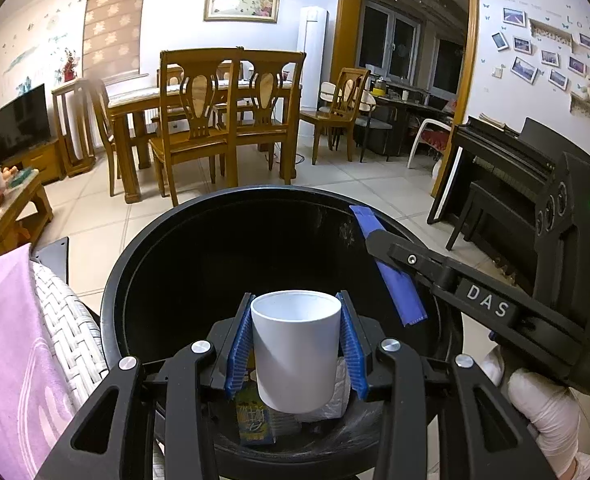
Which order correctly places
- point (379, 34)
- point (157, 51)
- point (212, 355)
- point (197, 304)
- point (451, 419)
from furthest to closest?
point (379, 34), point (157, 51), point (197, 304), point (212, 355), point (451, 419)

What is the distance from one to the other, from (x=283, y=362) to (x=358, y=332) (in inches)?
1.25

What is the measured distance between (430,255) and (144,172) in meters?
2.516

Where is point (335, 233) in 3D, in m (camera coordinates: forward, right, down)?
(0.281, 0.045, -0.007)

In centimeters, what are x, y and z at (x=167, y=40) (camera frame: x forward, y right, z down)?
(206.8, -159.6, -247.6)

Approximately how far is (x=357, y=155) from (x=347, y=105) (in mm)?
632

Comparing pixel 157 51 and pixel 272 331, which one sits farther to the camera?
pixel 157 51

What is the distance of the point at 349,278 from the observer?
0.282 metres

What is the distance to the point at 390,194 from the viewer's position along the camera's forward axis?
6.877 ft

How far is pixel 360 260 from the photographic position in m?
0.268

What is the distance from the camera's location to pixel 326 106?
295.0cm

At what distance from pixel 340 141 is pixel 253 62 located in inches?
81.14

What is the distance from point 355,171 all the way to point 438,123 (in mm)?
1144

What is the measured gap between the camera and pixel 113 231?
4.361 ft

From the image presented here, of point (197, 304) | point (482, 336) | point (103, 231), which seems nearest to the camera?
point (197, 304)

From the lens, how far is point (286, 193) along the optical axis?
0.270m

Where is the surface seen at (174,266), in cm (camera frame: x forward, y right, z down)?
(22.0, -11.6, 2.6)

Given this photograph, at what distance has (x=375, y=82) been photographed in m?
2.674

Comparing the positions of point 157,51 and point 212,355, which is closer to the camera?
point 212,355

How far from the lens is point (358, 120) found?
8.151 feet

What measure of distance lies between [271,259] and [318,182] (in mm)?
1911

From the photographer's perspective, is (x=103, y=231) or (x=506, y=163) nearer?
(x=506, y=163)

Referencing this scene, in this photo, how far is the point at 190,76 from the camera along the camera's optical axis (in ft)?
3.188
